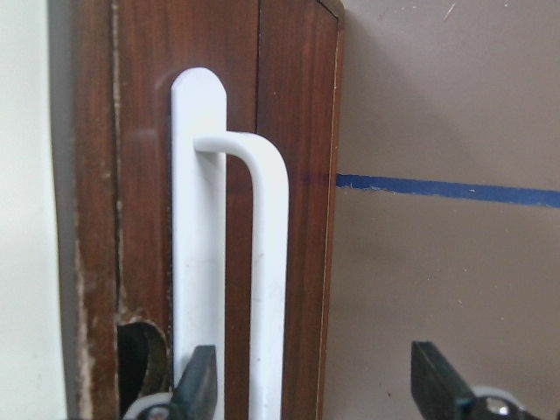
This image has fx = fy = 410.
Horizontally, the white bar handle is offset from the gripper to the left.
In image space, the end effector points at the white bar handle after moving up.
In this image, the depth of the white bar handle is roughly 5 inches.
